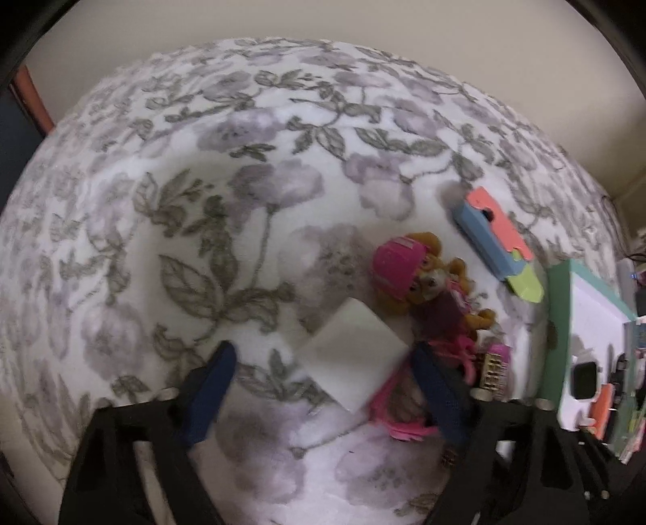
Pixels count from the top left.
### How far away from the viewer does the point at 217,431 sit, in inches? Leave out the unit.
4.5

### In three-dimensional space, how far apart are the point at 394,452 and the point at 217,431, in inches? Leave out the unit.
4.1

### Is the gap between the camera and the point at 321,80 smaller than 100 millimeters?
No

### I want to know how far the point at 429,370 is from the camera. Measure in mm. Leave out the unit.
94

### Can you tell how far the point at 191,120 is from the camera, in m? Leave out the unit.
0.187

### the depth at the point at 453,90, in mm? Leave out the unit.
236

